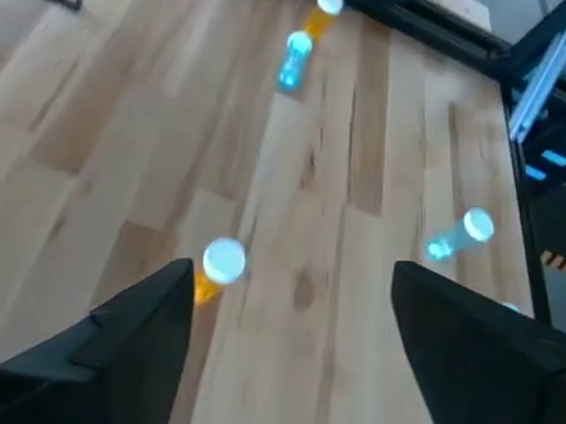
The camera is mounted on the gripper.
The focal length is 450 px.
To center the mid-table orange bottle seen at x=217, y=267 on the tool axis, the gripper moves 1.5 inches left and 3.1 inches down.
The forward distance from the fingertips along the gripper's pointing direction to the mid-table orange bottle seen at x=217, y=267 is 6.2 inches.
